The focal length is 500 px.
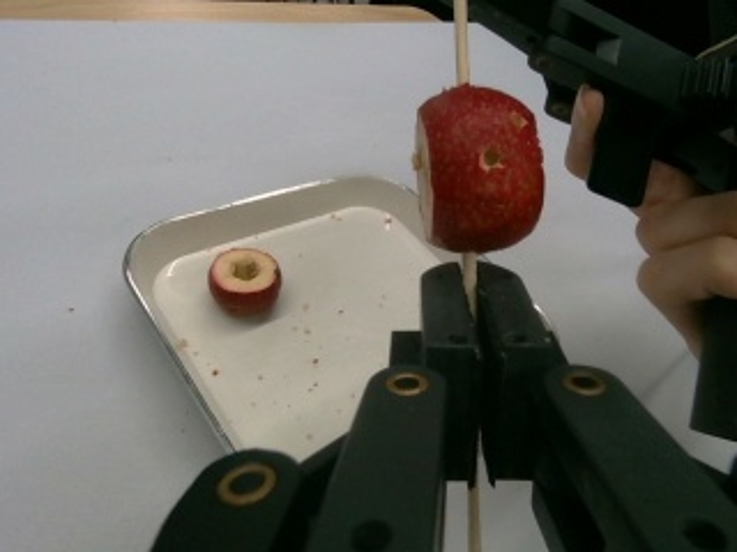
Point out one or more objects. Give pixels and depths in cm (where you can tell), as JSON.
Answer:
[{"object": "tray", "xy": [173, 235], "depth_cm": 22.7}, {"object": "skewer", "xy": [461, 40]}]

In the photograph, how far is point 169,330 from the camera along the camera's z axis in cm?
20.6

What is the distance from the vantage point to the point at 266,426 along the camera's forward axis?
0.184 metres

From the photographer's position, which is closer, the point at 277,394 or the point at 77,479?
the point at 77,479

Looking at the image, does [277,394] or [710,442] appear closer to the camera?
[277,394]

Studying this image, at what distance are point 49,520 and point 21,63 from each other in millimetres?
283

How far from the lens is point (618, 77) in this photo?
0.408 feet

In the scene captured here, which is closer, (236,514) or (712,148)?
(236,514)

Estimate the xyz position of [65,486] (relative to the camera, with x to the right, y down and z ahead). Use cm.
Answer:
(-9.3, 6.5, 16.2)

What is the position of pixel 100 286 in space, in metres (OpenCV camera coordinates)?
(-0.110, 0.004, 0.218)

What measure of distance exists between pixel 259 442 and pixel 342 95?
28.3cm

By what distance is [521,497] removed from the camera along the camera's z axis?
0.608ft

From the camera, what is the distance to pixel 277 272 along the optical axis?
215 millimetres

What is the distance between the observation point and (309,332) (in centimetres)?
21.8

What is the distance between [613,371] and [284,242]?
0.581 ft

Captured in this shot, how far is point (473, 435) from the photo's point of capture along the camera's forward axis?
0.077 metres

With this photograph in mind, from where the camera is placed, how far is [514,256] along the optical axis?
290 mm

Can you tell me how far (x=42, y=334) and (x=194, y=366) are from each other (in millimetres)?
57
